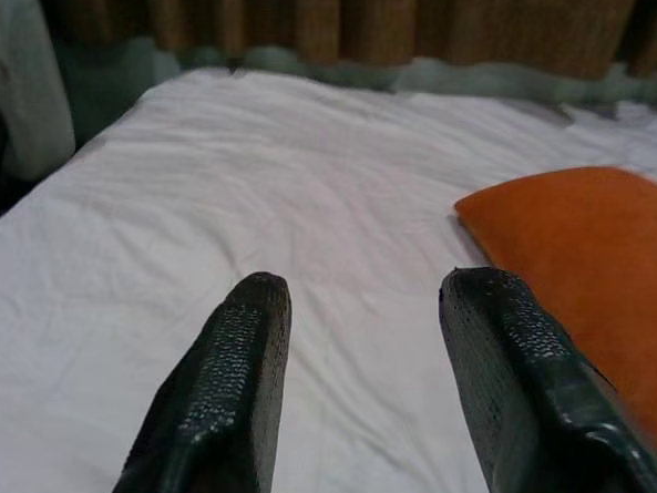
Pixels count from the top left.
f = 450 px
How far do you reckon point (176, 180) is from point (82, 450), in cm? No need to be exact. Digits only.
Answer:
41
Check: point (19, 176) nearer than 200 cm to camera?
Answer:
Yes.
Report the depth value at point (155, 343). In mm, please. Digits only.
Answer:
419
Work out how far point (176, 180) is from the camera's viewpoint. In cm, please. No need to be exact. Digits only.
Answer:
66
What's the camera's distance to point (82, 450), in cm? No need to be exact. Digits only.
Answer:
34
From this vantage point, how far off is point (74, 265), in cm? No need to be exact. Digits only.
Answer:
50
